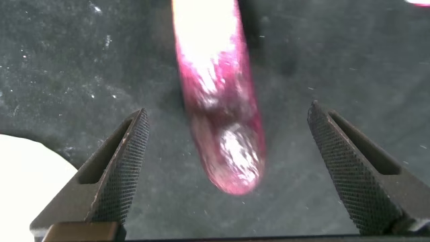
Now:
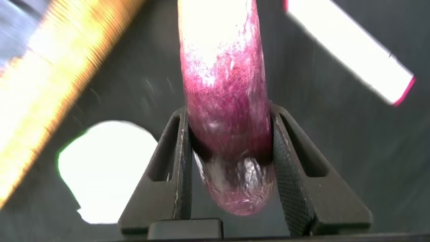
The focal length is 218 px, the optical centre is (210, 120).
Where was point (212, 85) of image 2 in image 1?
moved
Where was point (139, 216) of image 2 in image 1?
on the gripper
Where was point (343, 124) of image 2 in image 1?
[335, 62]
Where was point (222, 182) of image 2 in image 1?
moved
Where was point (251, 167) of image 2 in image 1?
moved
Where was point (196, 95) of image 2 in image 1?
moved
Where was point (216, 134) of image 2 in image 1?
moved
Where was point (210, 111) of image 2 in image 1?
moved
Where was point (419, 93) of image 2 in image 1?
out of view
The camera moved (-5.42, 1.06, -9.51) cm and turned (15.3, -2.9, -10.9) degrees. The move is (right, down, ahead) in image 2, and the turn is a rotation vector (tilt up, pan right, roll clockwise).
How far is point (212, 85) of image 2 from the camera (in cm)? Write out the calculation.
In image 1: it moved, so can't triangulate
Depth by eye ≈ 9.2 cm
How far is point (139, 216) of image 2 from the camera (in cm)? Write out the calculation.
In image 1: it moves with the camera, so can't triangulate
Depth by eye ≈ 6.6 cm
